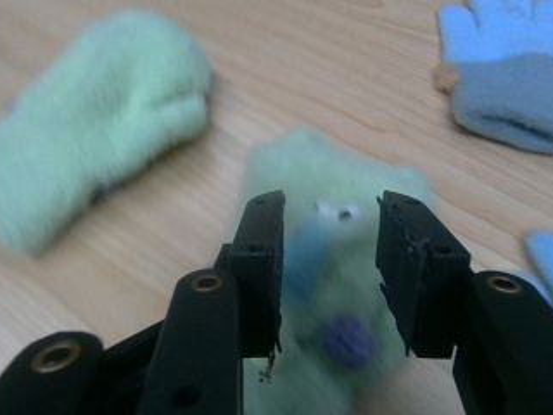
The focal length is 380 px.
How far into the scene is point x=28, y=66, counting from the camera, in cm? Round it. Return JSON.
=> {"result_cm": 19}
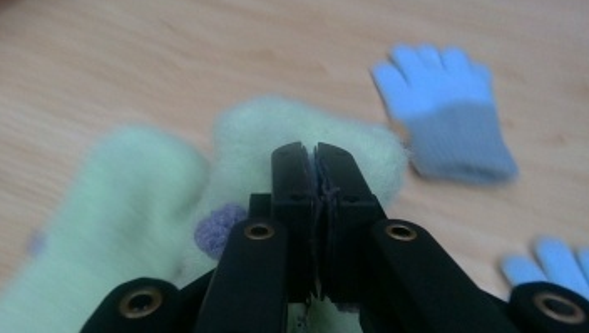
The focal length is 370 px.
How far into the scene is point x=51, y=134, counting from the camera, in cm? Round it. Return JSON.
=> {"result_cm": 20}
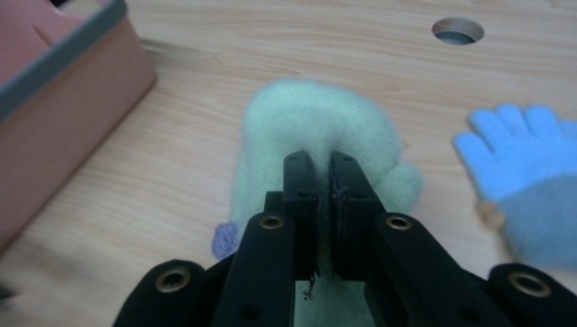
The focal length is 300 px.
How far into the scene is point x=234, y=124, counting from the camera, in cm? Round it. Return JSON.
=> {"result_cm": 27}
